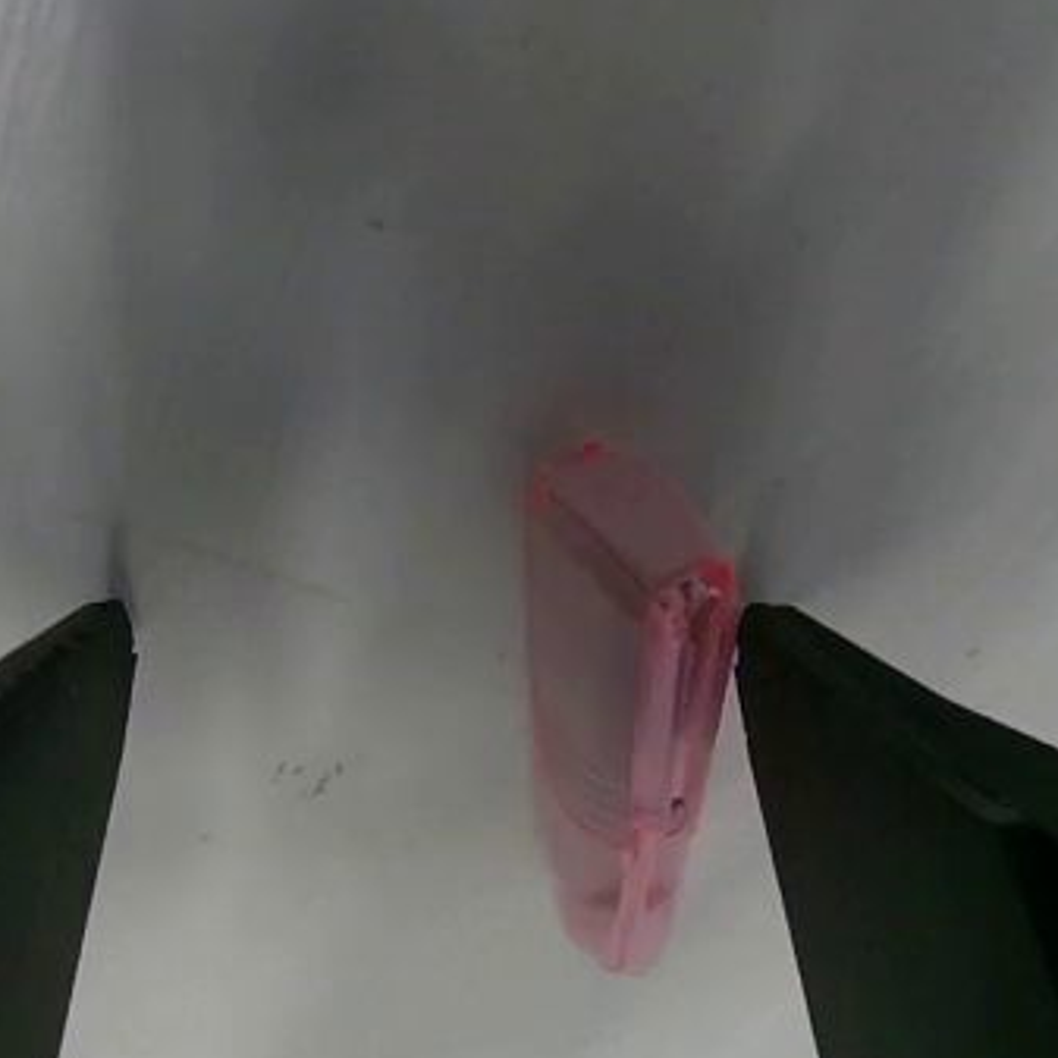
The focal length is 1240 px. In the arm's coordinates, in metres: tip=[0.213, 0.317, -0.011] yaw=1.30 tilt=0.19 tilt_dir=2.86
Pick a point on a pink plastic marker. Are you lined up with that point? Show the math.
Pink plastic marker: pixel (632, 601)
Going straight down, the gripper lands at: (432, 612)
Offset right in the image ≈ 0.021 m
Offset up in the image ≈ 0.014 m
Image right, in the arm's axes = (cos(yaw), sin(yaw)) = (cos(1.30), sin(1.30)) = (0.267, 0.964)
Image up, in the arm's axes = (-sin(yaw), cos(yaw)) = (-0.964, 0.267)
Move = offset right × image right + offset up × image up = 0.021 × (0.267, 0.964) + 0.014 × (-0.964, 0.267) = (-0.008, 0.024) m
New position = tip + move = (0.213, 0.317) + (-0.008, 0.024) = (0.205, 0.341) m
Length of the move = √((-0.008)² + 0.024²) = 0.025 m
Lined up (within 0.02 m)? 0.025 ≥ 0.02, so no
